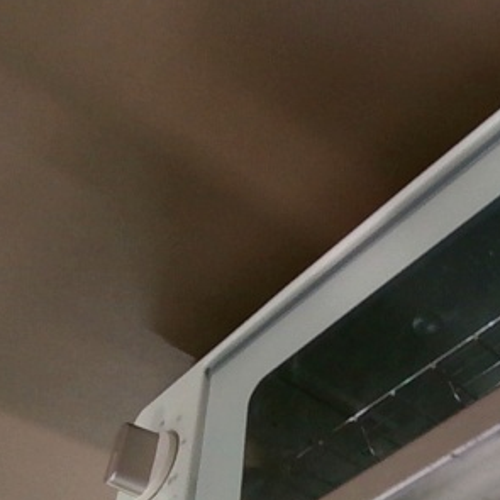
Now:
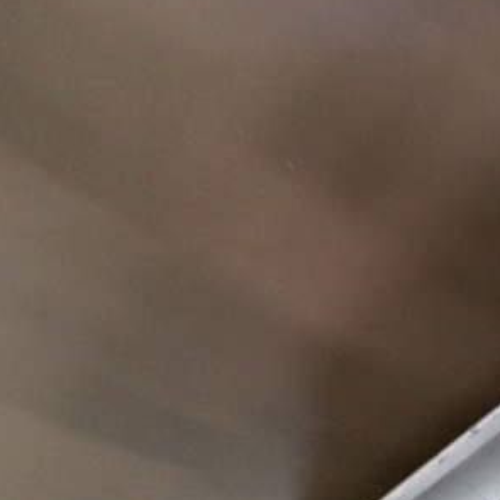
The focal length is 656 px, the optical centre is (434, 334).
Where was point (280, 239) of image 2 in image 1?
out of view
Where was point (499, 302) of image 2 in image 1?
[357, 86]
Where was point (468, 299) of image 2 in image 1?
[322, 79]
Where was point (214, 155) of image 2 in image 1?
out of view
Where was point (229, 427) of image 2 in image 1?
[55, 221]
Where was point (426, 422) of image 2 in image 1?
[281, 229]
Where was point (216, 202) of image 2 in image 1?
out of view
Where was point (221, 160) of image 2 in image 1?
out of view
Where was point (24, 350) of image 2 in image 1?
out of view
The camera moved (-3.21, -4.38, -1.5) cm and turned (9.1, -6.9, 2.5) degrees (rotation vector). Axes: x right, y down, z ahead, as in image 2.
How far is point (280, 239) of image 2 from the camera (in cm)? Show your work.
Match in image 1: out of view, so can't triangulate
Estimated depth ≈ 27.4 cm
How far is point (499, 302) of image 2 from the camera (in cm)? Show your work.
Match in image 1: (357, 86)
Lens distortion: small
Without the rotation = (357, 86) rotated by (-9.1, 6.9, -2.5) degrees = (430, 202)
Parallax in y = 202 - 302 = -100 px
Pixels from centre = 202 - 334 = -132 px
Depth = (focal length · move down - pixels from centre · move ahead) / parallax = (656 · (-4.38) - (-132) · (-1.5)) / (-100) = (-2873.28 - 198) / (-100) = -3071.28 / (-100) = 30.7 cm
